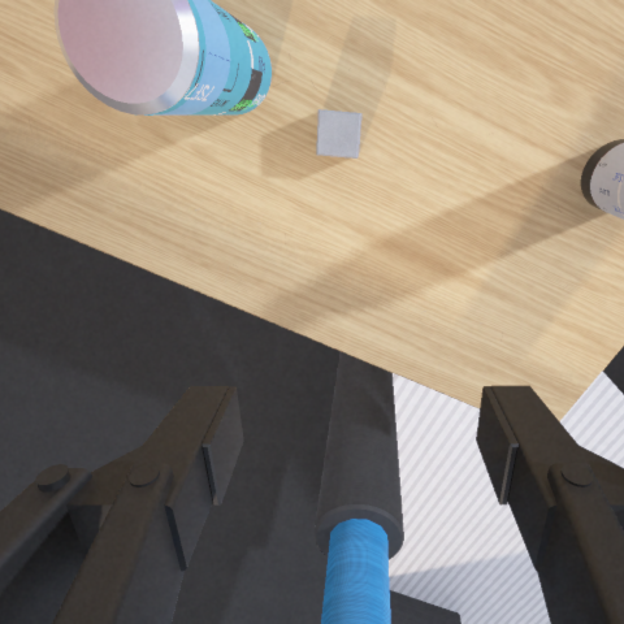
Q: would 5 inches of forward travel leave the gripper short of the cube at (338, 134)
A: yep
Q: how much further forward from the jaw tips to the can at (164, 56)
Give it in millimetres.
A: around 98 millimetres
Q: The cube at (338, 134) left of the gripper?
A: yep
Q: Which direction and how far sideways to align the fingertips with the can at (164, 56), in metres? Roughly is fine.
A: 0.07 metres to the left
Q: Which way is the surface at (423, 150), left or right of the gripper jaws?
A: right
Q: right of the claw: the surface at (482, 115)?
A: yep
